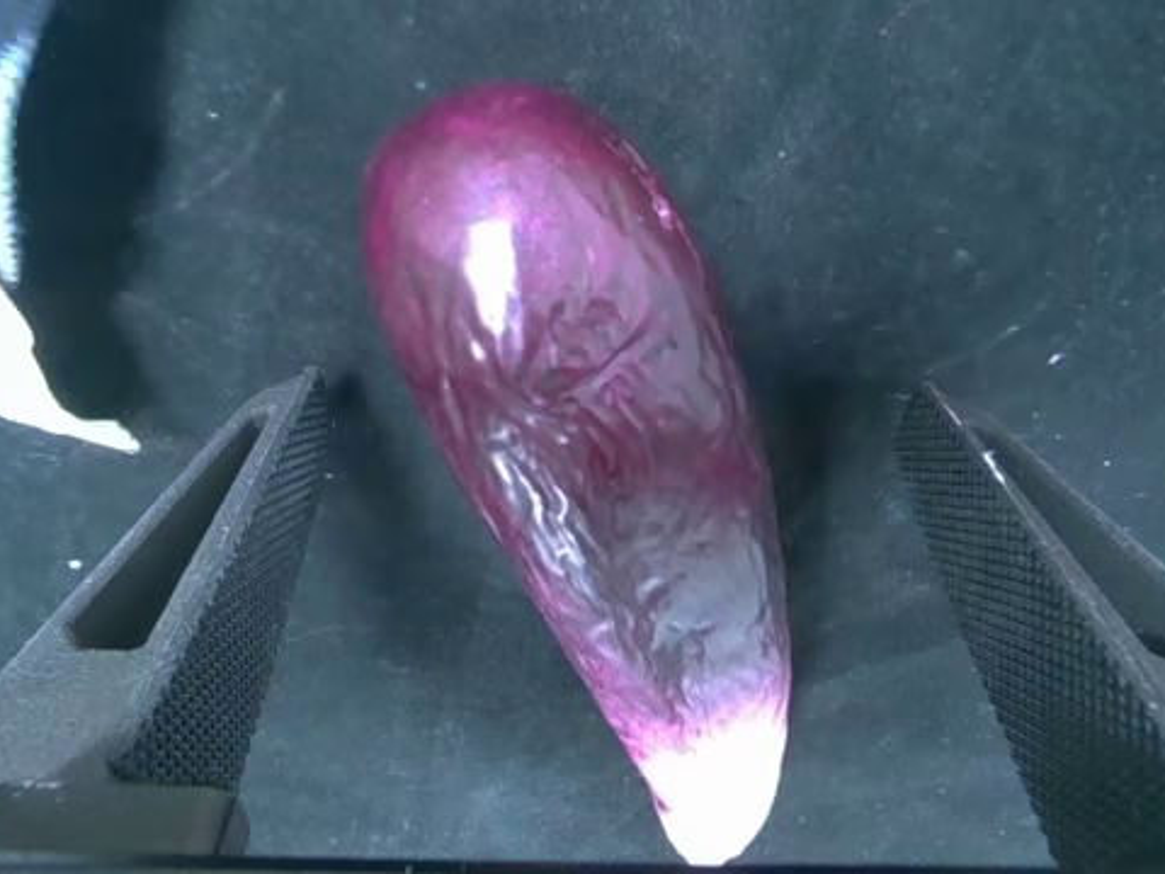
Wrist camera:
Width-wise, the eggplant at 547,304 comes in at 38 mm.
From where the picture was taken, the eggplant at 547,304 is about 86 mm away.
